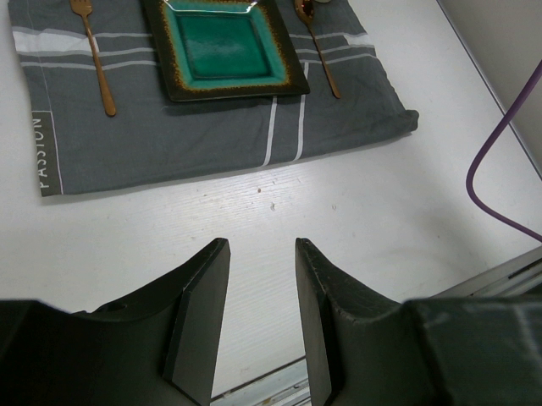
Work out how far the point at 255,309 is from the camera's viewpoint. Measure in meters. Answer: 0.380 metres
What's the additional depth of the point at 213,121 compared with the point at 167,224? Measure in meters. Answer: 0.060 metres
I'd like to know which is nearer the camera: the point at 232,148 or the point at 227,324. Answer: the point at 227,324
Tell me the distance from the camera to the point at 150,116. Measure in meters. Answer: 0.413 metres
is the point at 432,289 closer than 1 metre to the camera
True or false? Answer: true
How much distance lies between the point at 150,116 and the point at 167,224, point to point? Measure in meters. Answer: 0.142 metres
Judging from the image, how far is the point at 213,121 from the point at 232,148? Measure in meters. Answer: 0.046 metres
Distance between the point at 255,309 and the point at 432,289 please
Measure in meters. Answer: 0.262 metres
